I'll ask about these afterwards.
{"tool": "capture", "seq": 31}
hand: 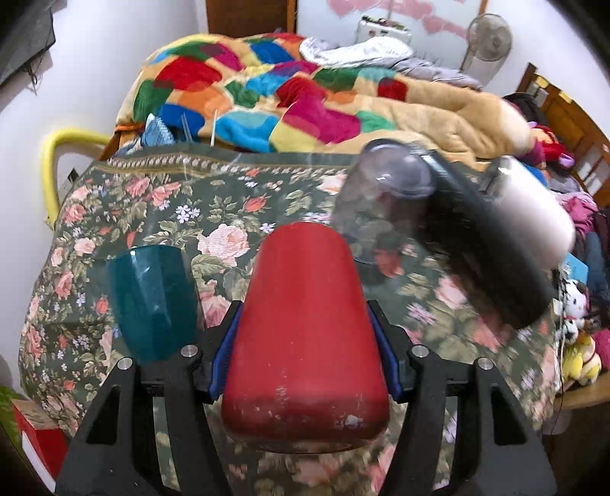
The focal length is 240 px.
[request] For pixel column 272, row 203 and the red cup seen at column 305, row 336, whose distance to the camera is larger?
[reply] Pixel column 272, row 203
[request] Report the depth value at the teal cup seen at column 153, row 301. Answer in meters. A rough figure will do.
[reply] ~0.12 metres
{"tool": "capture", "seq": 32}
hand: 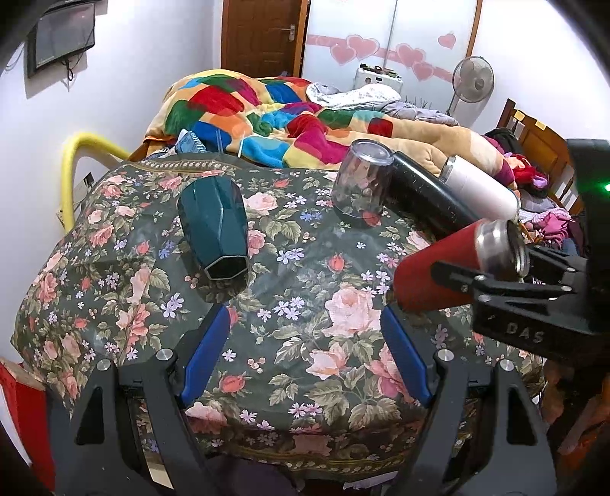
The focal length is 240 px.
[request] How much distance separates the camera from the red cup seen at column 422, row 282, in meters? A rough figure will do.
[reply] ~0.18 metres
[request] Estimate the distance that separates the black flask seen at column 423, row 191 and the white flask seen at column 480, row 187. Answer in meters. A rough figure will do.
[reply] ~0.10 metres
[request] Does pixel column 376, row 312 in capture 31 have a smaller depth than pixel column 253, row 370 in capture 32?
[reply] Yes
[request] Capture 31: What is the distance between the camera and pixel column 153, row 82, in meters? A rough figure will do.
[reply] ~0.39 metres
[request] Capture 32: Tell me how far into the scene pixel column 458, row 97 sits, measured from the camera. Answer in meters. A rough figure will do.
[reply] ~1.24 metres
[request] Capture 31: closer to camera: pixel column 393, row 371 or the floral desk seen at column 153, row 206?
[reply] Pixel column 393, row 371
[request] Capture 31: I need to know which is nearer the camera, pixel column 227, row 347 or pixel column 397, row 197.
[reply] Pixel column 227, row 347
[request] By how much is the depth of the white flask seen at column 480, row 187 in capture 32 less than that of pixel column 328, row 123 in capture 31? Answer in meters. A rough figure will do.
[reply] 0.15 metres
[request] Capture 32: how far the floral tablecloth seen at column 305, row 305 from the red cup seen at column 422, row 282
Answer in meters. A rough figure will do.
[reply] ~0.11 metres
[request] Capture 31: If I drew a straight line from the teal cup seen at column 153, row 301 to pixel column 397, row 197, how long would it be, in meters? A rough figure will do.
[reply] ~0.16 metres
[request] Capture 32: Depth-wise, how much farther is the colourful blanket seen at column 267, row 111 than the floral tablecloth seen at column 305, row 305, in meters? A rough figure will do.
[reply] ~0.53 metres
